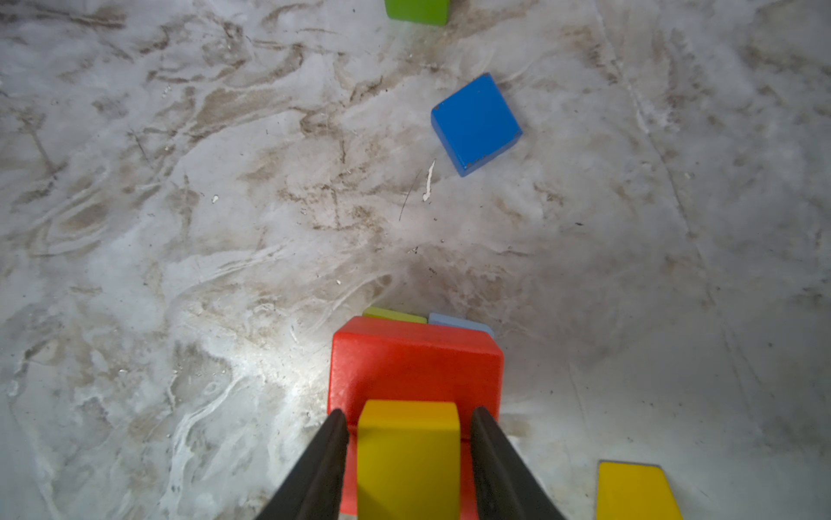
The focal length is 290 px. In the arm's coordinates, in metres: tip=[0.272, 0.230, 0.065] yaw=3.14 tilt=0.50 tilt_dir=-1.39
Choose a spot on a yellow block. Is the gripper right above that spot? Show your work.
Yellow block: at (408, 432)
Where the gripper would land: (405, 424)
Error right in the image ≈ 0.001 m
Error up in the image ≈ 0.003 m
Image right, in the arm's axes = (cos(yaw), sin(yaw)) = (cos(3.14), sin(3.14)) = (-1.000, 0.002)
Image up, in the arm's axes = (-sin(yaw), cos(yaw)) = (-0.002, -1.000)
Move = error right × image right + error up × image up = 0.001 × (-1.000, 0.002) + 0.003 × (-0.002, -1.000) = (-0.001, -0.003) m
Goal = tip + move = (0.272, 0.230) + (-0.001, -0.003) = (0.271, 0.227) m
Length of the move = √((-0.001)² + (-0.003)²) = 0.003 m
Lined up (within 0.02 m)? 0.003 < 0.02, so yes
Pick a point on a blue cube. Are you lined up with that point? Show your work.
Blue cube: at (474, 123)
Where the gripper would land: (405, 424)
Error right in the image ≈ 0.027 m
Error up in the image ≈ 0.106 m
Image right, in the arm's axes = (cos(yaw), sin(yaw)) = (cos(3.14), sin(3.14)) = (-1.000, 0.002)
Image up, in the arm's axes = (-sin(yaw), cos(yaw)) = (-0.002, -1.000)
Move = error right × image right + error up × image up = 0.027 × (-1.000, 0.002) + 0.106 × (-0.002, -1.000) = (-0.027, -0.106) m
Goal = tip + move = (0.272, 0.230) + (-0.027, -0.106) = (0.245, 0.124) m
Length of the move = √((-0.027)² + (-0.106)²) = 0.109 m
Lined up (within 0.02 m)? 0.109 ≥ 0.02, so no
